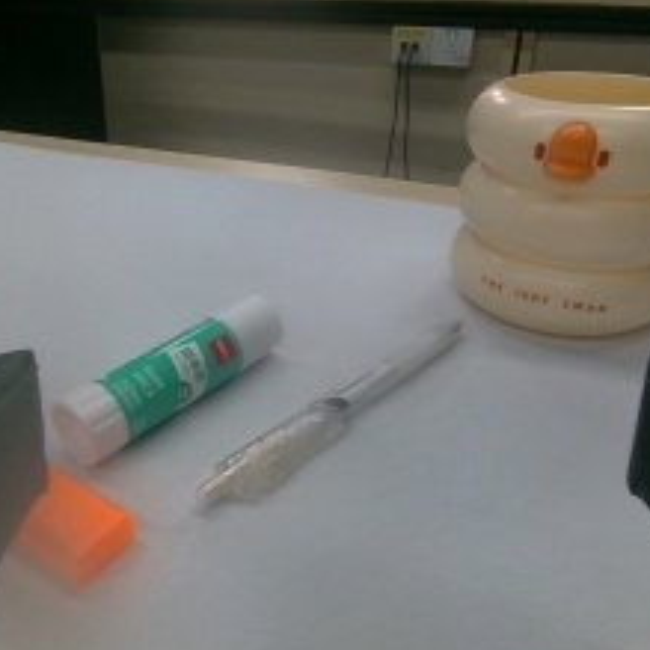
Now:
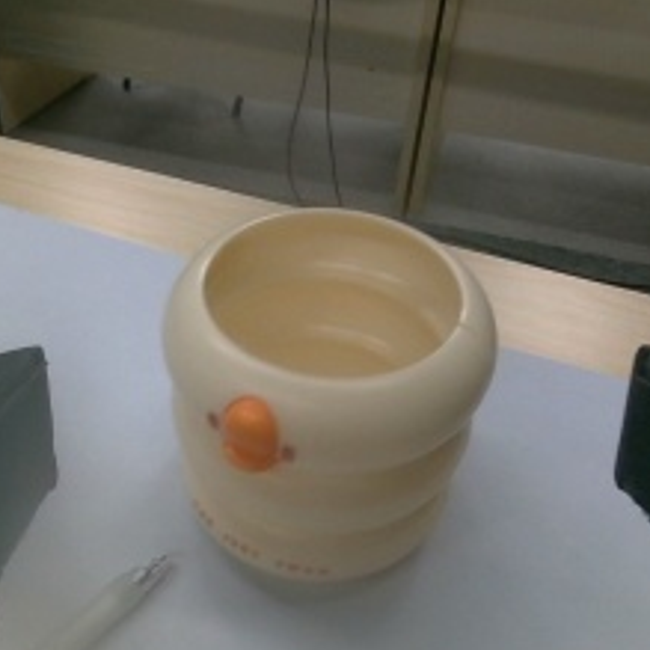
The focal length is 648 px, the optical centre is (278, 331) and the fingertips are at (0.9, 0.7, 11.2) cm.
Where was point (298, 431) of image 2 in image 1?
[613, 138]
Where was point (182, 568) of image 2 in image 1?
[473, 332]
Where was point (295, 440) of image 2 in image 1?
[610, 146]
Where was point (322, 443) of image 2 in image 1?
[631, 147]
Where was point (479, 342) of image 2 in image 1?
out of view
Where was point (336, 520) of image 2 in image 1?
[622, 244]
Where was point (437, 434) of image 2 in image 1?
out of view
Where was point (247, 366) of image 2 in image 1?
[567, 106]
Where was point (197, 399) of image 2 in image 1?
[525, 139]
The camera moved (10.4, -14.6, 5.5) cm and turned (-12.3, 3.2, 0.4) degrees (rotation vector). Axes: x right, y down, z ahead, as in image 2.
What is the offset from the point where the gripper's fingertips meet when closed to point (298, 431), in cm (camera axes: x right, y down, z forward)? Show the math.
Match in image 1: (613, 138)
Lens distortion: small
With the camera's turn undone = (613, 138) rotated by (12.3, -3.2, -0.4) degrees = (595, -21)
Shift in y = -21 − 431 = -452 px
Pixels from centre = -21 − 331 = -352 px
Depth = (focal length × move down − pixels from centre × move ahead) ÷ shift = (648 × (-14.6) − (-352) × 5.5) ÷ (-452) = (-9460.8 − (-1936)) ÷ (-452) = -7524.8 ÷ (-452) = 16.6 cm
Right of the camera = (x − centre x) × depth ÷ focal length = (298 − 278) × 16.6 ÷ 648 = 0.5 cm
Down from the camera = (y − centre y) × depth ÷ focal length = (431 − 331) × 16.6 ÷ 648 = 2.6 cm
Offset = (right, down, depth) − fingertips = (0.5, 2.6, 16.6) − (0.9, 0.7, 11.2) = (-0.4, 1.9, 5.4) cm
Is that point where the fingertips would close? no
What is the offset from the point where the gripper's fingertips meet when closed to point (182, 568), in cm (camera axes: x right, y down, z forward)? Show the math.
Match in image 1: (473, 332)
Lens distortion: small
With the camera's turn undone = (473, 332) rotated by (12.3, -3.2, -0.4) degrees = (438, 191)
Shift in y = 191 − 568 = -377 px
Pixels from centre = 191 − 331 = -140 px
Depth = (focal length × move down − pixels from centre × move ahead) ÷ shift = (648 × (-14.6) − (-140) × 5.5) ÷ (-377) = (-9460.8 − (-770)) ÷ (-377) = -8690.8 ÷ (-377) = 23.1 cm
Right of the camera = (x − centre x) × depth ÷ focal length = (182 − 278) × 23.1 ÷ 648 = -3.4 cm
Down from the camera = (y − centre y) × depth ÷ focal length = (568 − 331) × 23.1 ÷ 648 = 8.4 cm
Offset = (right, down, depth) − fingertips = (-3.4, 8.4, 23.1) − (0.9, 0.7, 11.2) = (-4.3, 7.7, 11.9) cm
Is that point where the fingertips would close? no
